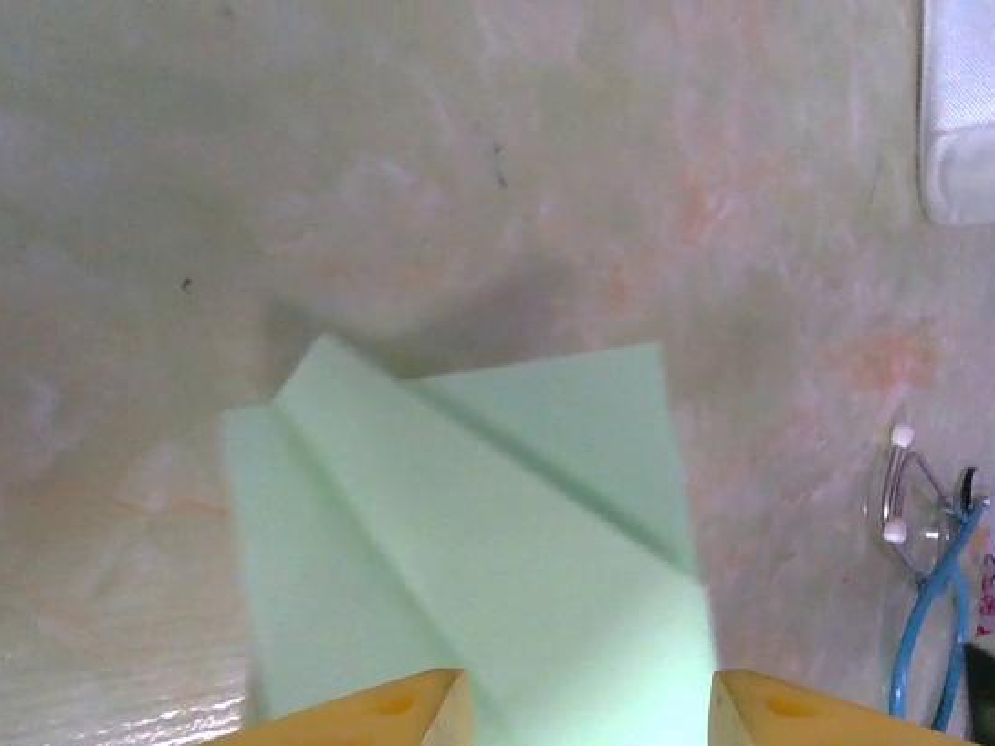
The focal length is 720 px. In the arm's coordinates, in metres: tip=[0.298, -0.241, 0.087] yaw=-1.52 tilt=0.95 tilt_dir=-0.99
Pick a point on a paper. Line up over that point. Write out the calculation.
Paper: pixel (484, 520)
Where the gripper would land: (315, 565)
Gap right in the picture ≈ 0.023 m
Gap up in the picture ≈ 0.009 m
Picture right, in the arm's axes = (cos(yaw), sin(yaw)) = (cos(-1.52), sin(-1.52)) = (0.051, -0.999)
Picture up, in the arm's axes = (-sin(yaw), cos(yaw)) = (0.999, 0.051)
Move = gap right × picture right + gap up × picture up = 0.023 × (0.051, -0.999) + 0.009 × (0.999, 0.051) = (0.010, -0.023) m
Goal = tip + move = (0.298, -0.241) + (0.010, -0.023) = (0.308, -0.264) m
Distance to move = √(0.010² + (-0.023)²) = 0.025 m
Lined up to begin with (within 0.02 m)? 0.025 ≥ 0.02, so no
